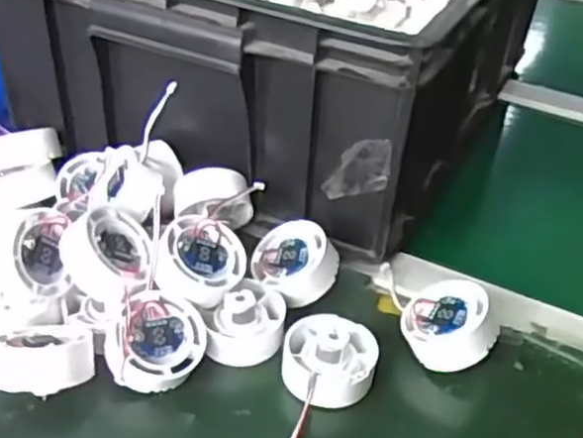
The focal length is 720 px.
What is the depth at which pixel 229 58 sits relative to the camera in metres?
0.456

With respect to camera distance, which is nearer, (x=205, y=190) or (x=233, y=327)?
(x=233, y=327)

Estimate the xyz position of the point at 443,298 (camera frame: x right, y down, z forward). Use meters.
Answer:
(0.095, 0.050, 0.448)

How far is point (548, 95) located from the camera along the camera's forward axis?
2.480 feet

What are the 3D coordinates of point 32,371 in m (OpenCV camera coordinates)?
(-0.139, 0.081, 0.384)

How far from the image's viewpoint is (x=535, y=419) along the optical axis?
1.358ft

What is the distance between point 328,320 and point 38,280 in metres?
0.175

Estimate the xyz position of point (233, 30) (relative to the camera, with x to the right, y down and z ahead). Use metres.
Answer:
(-0.036, -0.116, 0.455)

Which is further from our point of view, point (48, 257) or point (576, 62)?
point (576, 62)

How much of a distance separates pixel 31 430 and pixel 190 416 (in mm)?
86

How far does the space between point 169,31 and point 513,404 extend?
0.315 meters

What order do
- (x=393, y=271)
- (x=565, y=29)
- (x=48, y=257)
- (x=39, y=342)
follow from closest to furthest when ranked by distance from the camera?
1. (x=39, y=342)
2. (x=48, y=257)
3. (x=393, y=271)
4. (x=565, y=29)

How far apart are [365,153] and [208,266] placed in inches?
4.96

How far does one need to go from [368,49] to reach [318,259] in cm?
13.2

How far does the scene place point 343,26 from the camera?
0.427 meters

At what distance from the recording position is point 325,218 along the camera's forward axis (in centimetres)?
50.8

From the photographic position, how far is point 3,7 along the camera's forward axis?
0.541 metres

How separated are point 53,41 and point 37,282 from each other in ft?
0.659

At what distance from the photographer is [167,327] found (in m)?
0.414

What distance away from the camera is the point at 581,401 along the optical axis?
424 mm

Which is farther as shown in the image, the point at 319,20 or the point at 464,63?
the point at 464,63

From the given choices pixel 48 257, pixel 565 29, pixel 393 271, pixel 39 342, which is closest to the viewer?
pixel 39 342

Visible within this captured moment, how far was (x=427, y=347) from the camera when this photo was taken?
1.401ft
